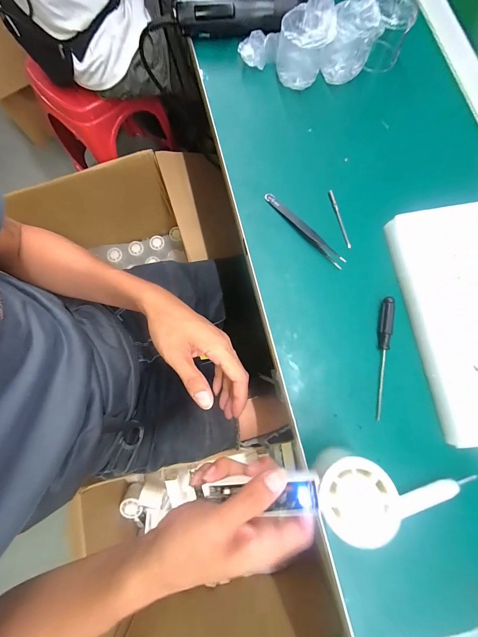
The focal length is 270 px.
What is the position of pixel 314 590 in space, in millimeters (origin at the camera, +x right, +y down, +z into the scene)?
(172, 623, 623)

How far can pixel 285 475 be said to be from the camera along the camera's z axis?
232mm

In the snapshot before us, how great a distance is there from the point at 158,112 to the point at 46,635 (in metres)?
1.124

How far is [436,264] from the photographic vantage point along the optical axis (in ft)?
1.015

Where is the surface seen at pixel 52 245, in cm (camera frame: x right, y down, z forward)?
(-24.0, -9.4, 35.0)

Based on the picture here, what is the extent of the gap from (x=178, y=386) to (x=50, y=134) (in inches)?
51.04

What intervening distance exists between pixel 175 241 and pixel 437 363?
3.125ft

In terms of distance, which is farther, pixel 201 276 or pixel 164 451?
pixel 201 276

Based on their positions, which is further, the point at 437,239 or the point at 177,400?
the point at 177,400

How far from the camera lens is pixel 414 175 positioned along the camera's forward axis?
0.388m

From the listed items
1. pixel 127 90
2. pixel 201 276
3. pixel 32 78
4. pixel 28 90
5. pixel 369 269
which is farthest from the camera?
pixel 28 90

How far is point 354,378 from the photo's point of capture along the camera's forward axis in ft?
0.984

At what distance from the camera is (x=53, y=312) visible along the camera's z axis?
354mm

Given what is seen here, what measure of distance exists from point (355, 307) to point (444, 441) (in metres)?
0.164

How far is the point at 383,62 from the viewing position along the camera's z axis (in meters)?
0.376

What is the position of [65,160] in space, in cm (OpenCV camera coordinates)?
(-77.6, -70.7, 121.4)

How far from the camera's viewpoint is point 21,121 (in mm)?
1109

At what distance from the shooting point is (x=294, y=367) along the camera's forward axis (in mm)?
298

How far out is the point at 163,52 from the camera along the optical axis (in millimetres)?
632

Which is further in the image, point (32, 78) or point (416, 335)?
point (32, 78)

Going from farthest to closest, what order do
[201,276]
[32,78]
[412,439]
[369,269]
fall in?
[32,78] > [201,276] > [369,269] > [412,439]

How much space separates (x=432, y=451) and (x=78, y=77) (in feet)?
3.327

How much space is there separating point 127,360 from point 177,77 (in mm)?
782
